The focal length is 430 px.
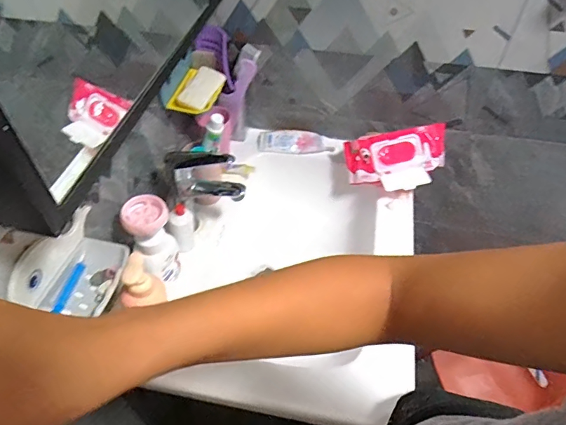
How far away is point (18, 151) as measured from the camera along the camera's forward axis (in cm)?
29.3

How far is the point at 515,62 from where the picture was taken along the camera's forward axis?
746mm

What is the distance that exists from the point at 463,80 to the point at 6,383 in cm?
82.2

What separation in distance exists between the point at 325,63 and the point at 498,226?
0.570 m

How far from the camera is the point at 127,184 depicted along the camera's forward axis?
0.671 meters

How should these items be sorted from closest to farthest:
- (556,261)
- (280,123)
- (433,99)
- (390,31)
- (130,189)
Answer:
1. (556,261)
2. (130,189)
3. (390,31)
4. (433,99)
5. (280,123)

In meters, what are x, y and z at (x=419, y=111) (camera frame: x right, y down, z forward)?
(0.276, -0.203, 0.858)

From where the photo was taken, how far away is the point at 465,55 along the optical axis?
2.486 ft

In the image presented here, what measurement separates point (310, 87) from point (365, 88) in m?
0.110

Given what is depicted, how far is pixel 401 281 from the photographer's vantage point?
1.029ft

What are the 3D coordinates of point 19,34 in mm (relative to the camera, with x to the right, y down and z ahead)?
(-562, -380, 909)

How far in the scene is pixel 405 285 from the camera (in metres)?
0.311

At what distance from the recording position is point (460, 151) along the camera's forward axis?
0.895 metres

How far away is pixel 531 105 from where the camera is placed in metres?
0.797

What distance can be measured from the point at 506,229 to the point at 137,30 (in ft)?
3.055

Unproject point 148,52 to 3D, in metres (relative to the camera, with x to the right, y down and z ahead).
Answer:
(-0.280, -0.332, 0.886)

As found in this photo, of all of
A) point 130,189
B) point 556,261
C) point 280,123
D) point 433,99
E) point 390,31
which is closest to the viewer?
point 556,261

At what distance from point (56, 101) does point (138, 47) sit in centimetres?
29.4

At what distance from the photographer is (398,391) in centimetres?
59.8

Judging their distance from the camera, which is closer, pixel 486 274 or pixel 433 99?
pixel 486 274

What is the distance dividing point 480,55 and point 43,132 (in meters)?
0.964

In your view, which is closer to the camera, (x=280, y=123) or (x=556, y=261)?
(x=556, y=261)

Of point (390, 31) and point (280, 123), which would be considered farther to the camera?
point (280, 123)
